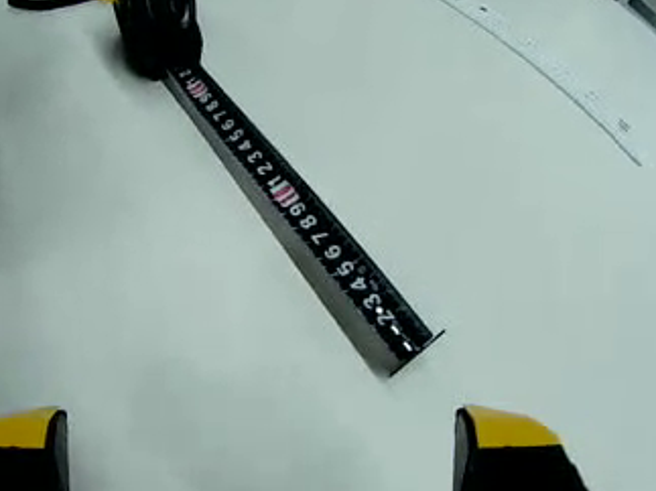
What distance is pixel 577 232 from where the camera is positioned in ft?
0.854

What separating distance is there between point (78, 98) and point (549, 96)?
391 mm

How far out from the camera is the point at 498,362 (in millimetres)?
203

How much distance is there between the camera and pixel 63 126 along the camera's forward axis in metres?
0.228

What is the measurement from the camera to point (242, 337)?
186 millimetres

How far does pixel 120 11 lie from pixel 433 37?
269 millimetres

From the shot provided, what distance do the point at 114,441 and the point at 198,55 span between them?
24.1 centimetres

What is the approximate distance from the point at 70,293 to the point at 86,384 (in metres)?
0.047

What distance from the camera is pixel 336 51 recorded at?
31.1cm

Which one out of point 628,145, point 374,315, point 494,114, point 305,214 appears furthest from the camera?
point 628,145

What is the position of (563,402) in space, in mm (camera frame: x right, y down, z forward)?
(129, 85, 197)

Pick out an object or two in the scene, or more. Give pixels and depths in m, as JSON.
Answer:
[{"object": "blade", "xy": [297, 209], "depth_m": 0.215}, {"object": "case", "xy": [157, 7], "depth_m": 0.222}]

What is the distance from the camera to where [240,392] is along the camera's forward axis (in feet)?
0.570

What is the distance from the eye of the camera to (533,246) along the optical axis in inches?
9.68

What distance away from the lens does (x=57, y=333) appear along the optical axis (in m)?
0.167

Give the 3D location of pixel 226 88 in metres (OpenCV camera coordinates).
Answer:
(-0.066, -0.105, 0.268)

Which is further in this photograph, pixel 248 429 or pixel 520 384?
pixel 520 384

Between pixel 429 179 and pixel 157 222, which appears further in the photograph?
pixel 429 179
